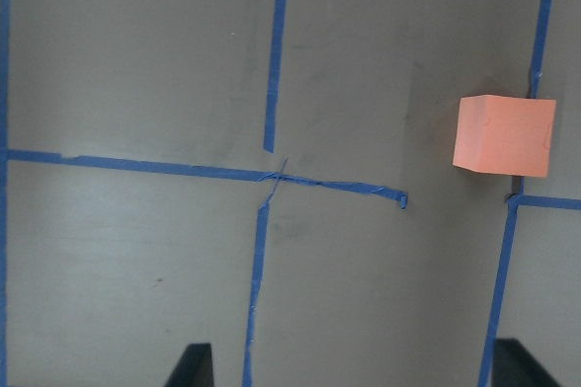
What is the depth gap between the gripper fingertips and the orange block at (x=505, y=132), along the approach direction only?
Approx. 22.2 cm.
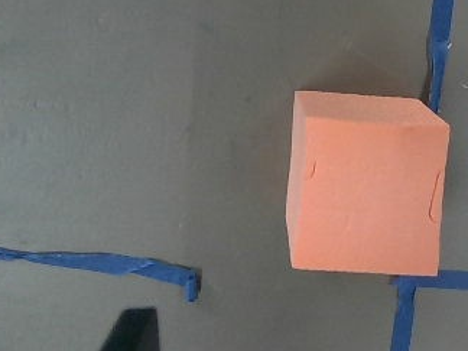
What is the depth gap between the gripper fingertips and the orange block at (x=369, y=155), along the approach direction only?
Approx. 10.5 cm.
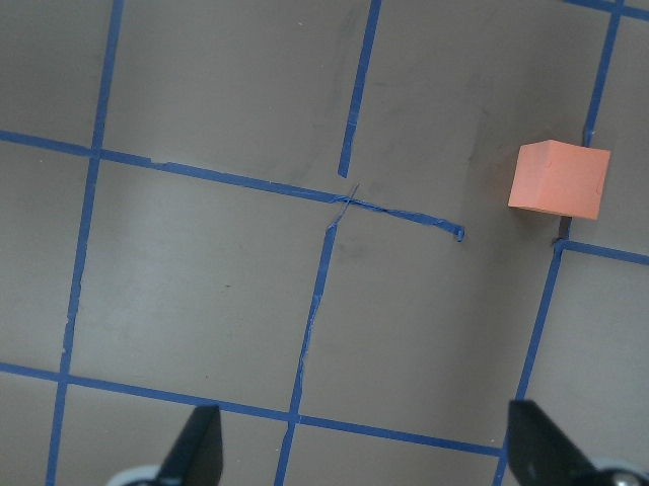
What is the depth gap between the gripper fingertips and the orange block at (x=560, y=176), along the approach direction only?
Approx. 27.7 cm.
